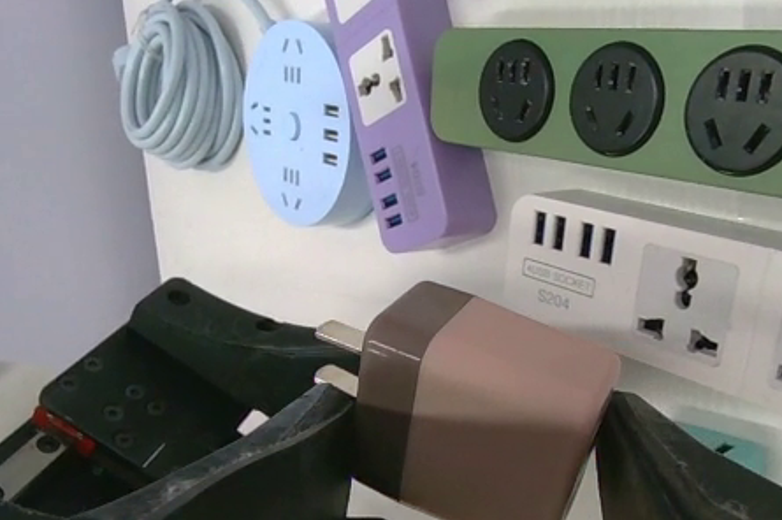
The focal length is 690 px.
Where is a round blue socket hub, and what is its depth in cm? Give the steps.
Position in the image: (306, 164)
Edges: (274, 27), (321, 223)
Apparent size = √((321 − 274)² + (223 − 27)²) = 202 px
Physical size ≈ 10.6 cm
Depth = focal length × physical size ÷ apparent size = 690 × 10.6 ÷ 202 = 36.2 cm
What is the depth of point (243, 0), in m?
0.399
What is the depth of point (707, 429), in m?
0.252
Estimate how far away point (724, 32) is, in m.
0.200
